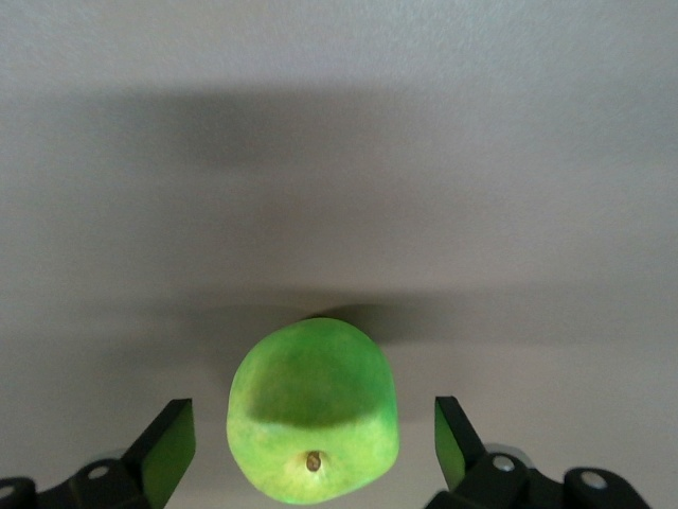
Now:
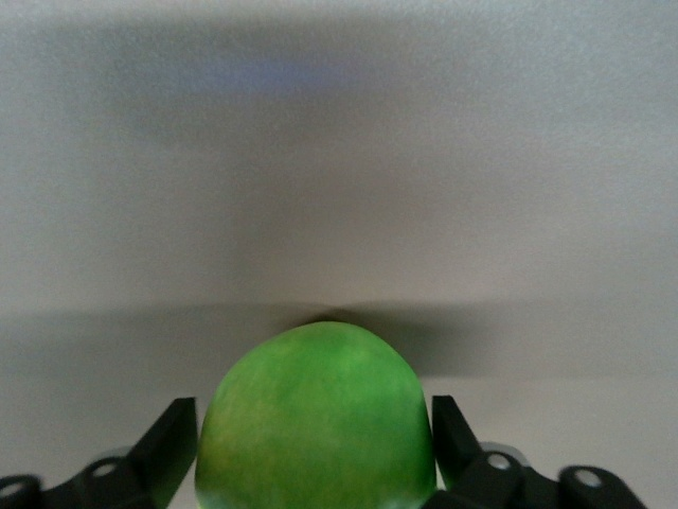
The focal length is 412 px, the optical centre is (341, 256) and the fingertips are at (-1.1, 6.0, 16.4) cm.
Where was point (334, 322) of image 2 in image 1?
[328, 317]
